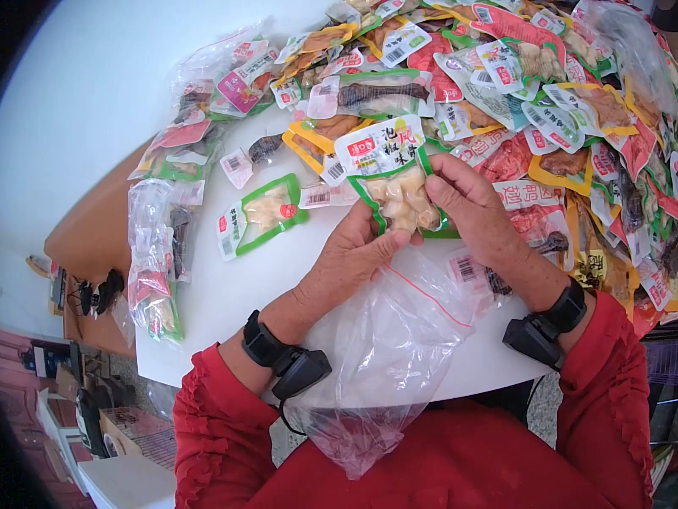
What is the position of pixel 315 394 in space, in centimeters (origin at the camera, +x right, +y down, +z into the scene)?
(-3.0, 15.4, 25.9)

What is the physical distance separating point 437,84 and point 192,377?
0.47 metres

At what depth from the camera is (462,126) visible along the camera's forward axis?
0.26m

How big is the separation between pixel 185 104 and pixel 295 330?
45.2 cm

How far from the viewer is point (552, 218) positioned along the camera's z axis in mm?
230

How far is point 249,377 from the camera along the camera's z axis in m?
0.24

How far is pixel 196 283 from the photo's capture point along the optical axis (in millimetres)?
347

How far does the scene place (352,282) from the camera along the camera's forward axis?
229 mm

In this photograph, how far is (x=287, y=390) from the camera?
24.5 cm

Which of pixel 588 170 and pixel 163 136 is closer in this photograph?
pixel 588 170

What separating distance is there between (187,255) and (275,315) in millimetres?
212

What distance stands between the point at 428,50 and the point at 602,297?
40.0 centimetres

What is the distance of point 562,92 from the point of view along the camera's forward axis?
168mm

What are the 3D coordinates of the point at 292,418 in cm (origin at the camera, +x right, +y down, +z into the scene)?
(-6.1, 19.5, 26.6)

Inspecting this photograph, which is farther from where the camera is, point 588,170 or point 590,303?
point 588,170

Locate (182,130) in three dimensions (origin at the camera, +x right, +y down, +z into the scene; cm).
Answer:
(-29.0, -22.0, 37.1)

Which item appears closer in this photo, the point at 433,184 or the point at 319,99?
the point at 433,184

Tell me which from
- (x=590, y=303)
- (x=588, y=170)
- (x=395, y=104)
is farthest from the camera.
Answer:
(x=395, y=104)

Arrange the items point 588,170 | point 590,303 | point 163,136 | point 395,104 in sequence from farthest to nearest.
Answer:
point 163,136 > point 395,104 > point 588,170 > point 590,303

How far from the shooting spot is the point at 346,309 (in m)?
0.28

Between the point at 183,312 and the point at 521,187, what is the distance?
0.49m

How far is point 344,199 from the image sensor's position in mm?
302

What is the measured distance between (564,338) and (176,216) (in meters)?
0.54
